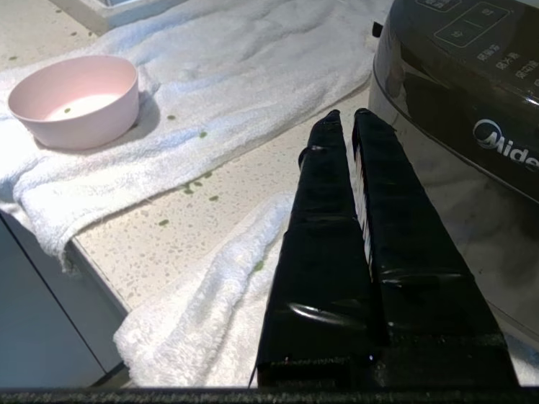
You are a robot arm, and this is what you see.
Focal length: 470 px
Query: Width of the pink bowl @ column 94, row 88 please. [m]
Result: 0.12 m
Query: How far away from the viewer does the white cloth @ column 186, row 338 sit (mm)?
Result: 300 mm
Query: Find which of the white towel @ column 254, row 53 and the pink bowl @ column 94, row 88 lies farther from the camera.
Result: the white towel
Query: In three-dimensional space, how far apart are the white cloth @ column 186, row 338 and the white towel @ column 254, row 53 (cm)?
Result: 37 cm
